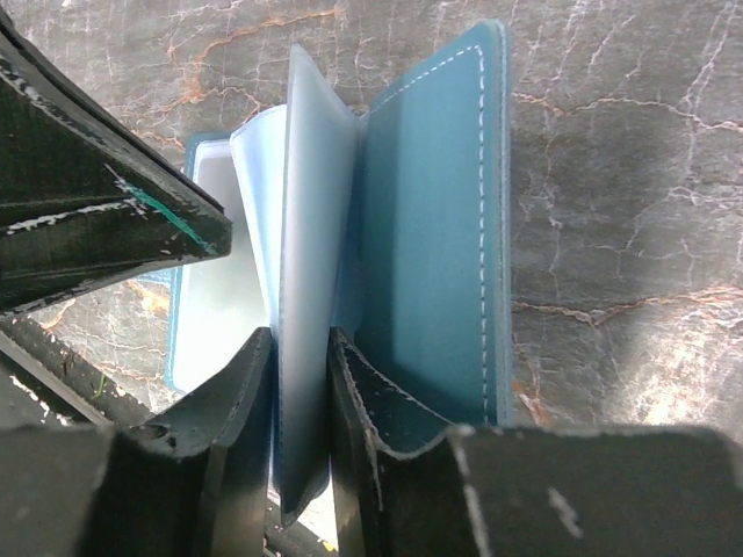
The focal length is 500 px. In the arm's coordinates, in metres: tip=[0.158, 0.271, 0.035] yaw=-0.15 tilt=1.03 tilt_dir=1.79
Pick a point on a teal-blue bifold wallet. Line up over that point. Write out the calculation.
Teal-blue bifold wallet: pixel (362, 200)
Going straight down, the gripper lands at: (339, 333)
Gap right in the picture ≈ 0.028 m
Gap up in the picture ≈ 0.036 m
Picture right, in the arm's axes = (cos(yaw), sin(yaw)) = (cos(-0.15), sin(-0.15)) = (0.989, -0.149)
Picture up, in the arm's axes = (-sin(yaw), cos(yaw)) = (0.149, 0.989)
Move = gap right × picture right + gap up × picture up = 0.028 × (0.989, -0.149) + 0.036 × (0.149, 0.989) = (0.033, 0.031) m
Goal = tip + move = (0.158, 0.271) + (0.033, 0.031) = (0.191, 0.302) m
Length of the move = √(0.033² + 0.031²) = 0.045 m
Lined up to begin with (within 0.02 m)? 0.045 ≥ 0.02, so no
